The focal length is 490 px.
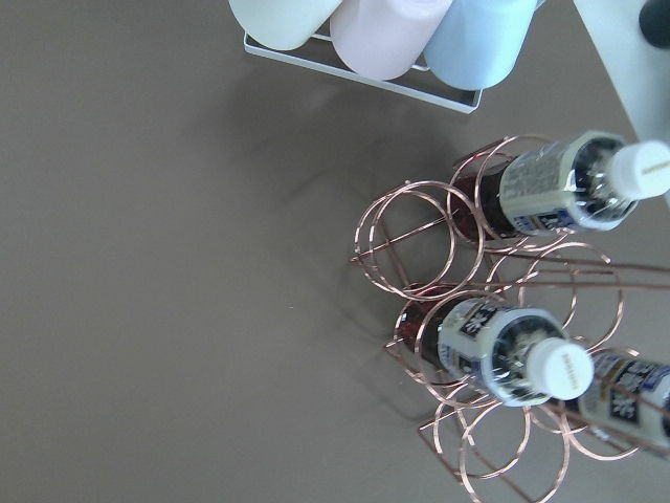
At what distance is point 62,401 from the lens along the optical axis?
0.427m

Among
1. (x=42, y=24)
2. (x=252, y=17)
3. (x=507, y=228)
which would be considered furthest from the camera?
(x=42, y=24)

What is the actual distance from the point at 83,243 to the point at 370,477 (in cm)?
34.1

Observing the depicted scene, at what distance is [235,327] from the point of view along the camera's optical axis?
449mm

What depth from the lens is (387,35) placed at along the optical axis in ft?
1.085

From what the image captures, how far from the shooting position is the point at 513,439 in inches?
19.19

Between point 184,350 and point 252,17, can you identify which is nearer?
point 252,17

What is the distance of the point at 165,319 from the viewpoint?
440 millimetres

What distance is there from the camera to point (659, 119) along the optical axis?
0.622 meters

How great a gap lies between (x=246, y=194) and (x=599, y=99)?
37.3 centimetres

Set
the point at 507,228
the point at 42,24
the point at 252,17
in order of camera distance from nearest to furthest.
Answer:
the point at 252,17 → the point at 507,228 → the point at 42,24

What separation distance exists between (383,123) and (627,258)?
29.1 cm

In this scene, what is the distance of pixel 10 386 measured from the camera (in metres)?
0.421

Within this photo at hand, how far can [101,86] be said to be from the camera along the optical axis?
0.434 m

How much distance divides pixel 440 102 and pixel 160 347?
0.349 meters

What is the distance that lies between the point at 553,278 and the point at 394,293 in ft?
0.547

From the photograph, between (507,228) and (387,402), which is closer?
(507,228)

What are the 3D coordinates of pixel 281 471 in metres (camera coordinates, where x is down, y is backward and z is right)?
(0.202, -0.454, -0.051)

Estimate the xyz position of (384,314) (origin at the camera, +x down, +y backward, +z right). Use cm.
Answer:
(5.8, -46.9, 4.7)

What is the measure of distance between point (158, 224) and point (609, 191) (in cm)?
35.6

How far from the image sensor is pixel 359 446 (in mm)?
465

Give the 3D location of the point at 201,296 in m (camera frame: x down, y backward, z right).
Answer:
(0.038, -0.445, -0.122)
